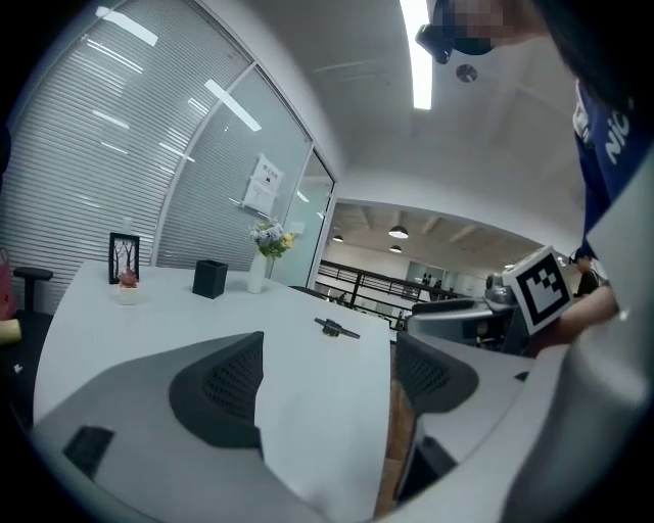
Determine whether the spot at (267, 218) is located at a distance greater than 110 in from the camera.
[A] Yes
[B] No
B
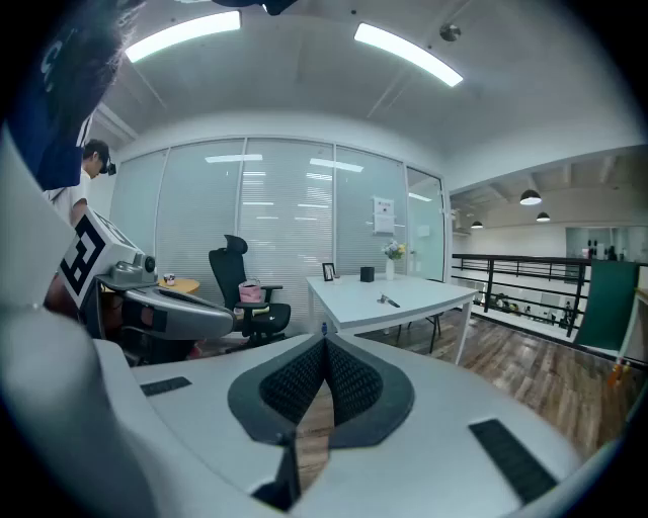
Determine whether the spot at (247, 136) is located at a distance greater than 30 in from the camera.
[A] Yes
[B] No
A
